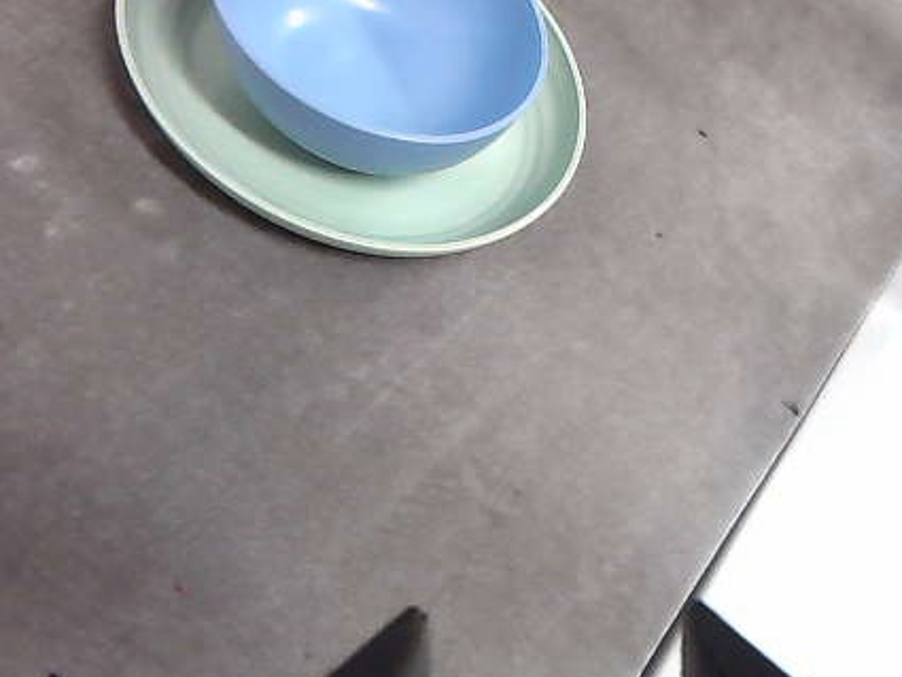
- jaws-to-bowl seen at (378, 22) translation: Left 8.4 cm / up 7.9 cm / forward 37.1 cm
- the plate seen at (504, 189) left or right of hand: Left
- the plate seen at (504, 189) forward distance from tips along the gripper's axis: 33.9 cm
